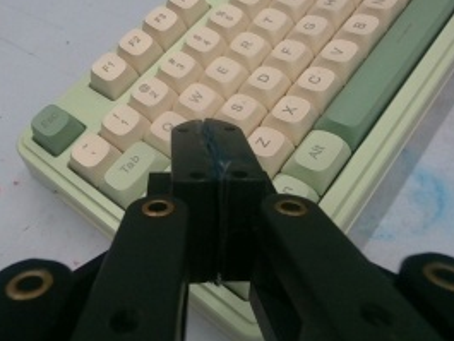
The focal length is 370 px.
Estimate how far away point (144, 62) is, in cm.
18.1
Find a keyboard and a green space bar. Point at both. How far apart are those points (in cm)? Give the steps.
Keyboard: pixel (307, 55), depth ≈ 16.5 cm
Green space bar: pixel (350, 115), depth ≈ 14.3 cm
Gap in the image plane ≈ 3.2 cm
Depth gap = 16.5 - 14.3 = 2.2 cm
Total distance = √(gap in the image plane² + depth gap²) = √(3.2² + 2.2²) = 3.9 cm
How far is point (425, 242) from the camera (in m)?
0.140
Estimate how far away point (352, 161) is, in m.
0.140
